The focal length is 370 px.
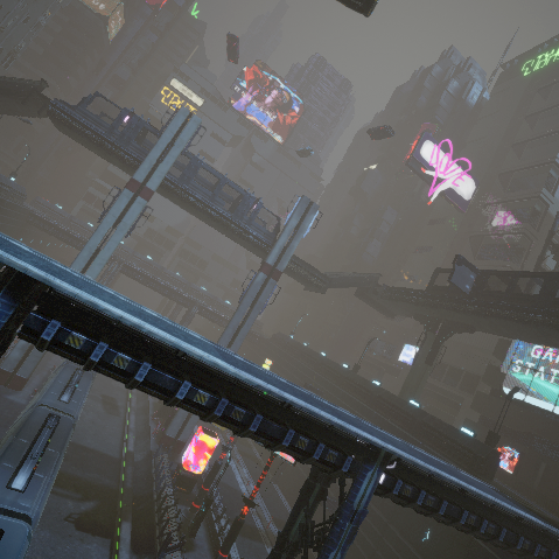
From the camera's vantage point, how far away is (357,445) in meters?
13.8

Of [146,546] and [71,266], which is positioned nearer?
[146,546]

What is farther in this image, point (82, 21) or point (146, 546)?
point (82, 21)

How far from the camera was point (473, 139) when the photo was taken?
228ft

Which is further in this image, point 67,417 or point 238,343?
point 238,343

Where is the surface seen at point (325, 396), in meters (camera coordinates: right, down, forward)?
(5.11, 12.70, 41.51)

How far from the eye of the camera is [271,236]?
1504 inches

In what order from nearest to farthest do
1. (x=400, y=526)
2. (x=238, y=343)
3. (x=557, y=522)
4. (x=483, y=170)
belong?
(x=557, y=522) < (x=400, y=526) < (x=238, y=343) < (x=483, y=170)

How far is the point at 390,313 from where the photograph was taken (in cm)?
4788

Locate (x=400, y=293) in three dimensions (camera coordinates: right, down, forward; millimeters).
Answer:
(13312, 1452, 40234)

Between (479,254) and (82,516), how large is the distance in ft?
179

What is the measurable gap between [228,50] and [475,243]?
47.4 metres

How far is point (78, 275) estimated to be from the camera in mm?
13678

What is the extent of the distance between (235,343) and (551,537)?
26.0m

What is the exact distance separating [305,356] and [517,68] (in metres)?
69.7

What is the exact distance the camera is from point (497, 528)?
16.8 meters

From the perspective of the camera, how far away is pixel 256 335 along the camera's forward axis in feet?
213

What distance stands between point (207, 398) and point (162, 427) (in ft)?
101

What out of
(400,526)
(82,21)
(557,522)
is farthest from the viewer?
(82,21)

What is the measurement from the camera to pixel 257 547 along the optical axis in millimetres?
27740

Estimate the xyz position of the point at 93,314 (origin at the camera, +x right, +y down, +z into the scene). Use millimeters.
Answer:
(-5141, 946, 10738)

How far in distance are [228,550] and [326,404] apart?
449 inches

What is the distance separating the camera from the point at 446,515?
1605cm
